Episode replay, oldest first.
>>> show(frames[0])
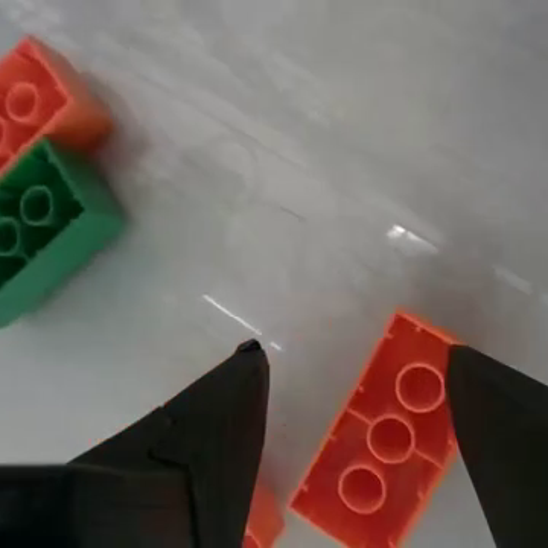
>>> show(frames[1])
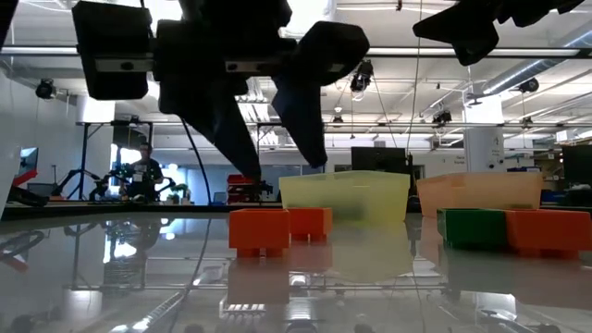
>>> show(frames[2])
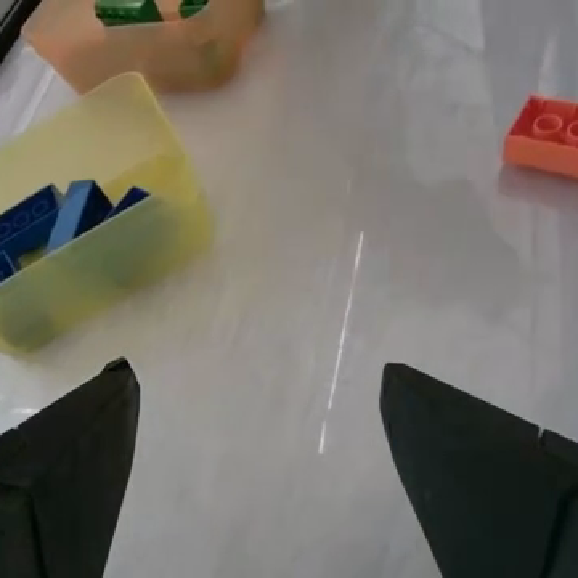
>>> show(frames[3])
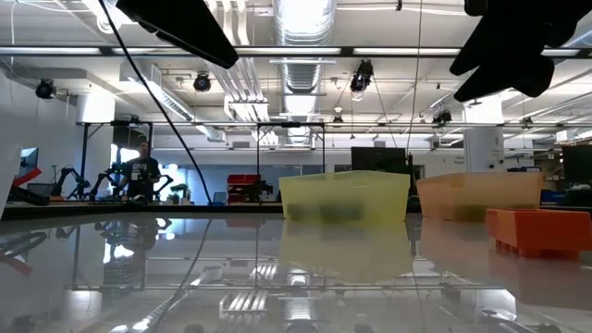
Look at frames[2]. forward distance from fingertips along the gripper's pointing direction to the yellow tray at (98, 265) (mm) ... 199
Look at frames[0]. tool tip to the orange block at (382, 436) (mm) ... 29
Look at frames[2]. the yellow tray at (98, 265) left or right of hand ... left
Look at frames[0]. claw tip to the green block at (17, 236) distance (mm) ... 129
